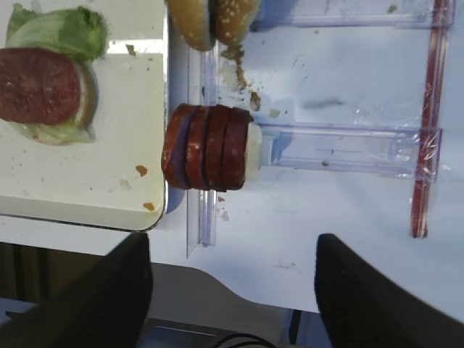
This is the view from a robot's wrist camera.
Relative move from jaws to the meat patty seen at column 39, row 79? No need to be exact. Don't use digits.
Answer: left fifteen centimetres, up three centimetres, forward nineteen centimetres
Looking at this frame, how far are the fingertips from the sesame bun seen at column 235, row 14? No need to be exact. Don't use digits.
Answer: fourteen centimetres
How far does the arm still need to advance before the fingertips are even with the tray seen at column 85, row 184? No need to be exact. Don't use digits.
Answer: twenty centimetres
